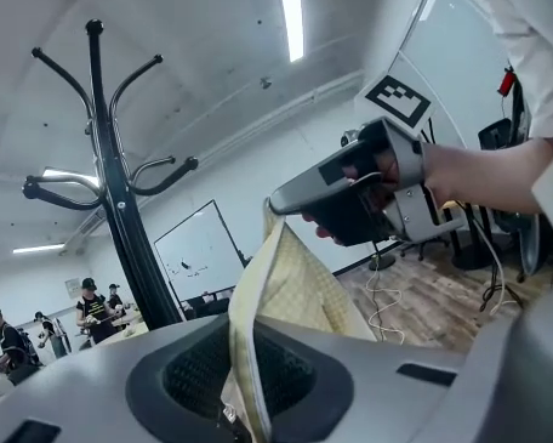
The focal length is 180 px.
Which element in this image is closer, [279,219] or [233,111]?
[279,219]

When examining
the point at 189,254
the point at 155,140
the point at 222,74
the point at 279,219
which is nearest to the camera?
the point at 279,219

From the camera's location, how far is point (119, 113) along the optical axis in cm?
181.2

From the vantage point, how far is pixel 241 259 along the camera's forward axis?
1.694 metres

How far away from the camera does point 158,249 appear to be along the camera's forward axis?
2.031 meters

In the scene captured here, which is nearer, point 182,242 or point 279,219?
point 279,219

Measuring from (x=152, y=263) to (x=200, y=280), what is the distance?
1895mm

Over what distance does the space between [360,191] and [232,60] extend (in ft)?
10.965

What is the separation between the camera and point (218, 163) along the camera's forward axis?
3.244m

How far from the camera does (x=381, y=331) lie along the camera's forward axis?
1.398 meters

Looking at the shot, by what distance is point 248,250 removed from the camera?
3179mm

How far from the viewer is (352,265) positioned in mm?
3028

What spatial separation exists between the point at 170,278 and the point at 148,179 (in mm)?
2349

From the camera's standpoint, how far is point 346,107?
301.6 centimetres

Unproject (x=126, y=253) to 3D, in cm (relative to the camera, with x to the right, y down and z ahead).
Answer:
(-20.1, 4.3, 19.3)

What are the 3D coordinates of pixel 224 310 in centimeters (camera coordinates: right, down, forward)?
(-71.9, 132.5, 246.4)

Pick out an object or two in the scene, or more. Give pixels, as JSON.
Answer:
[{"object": "garment", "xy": [296, 283]}]

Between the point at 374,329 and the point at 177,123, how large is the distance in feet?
13.163
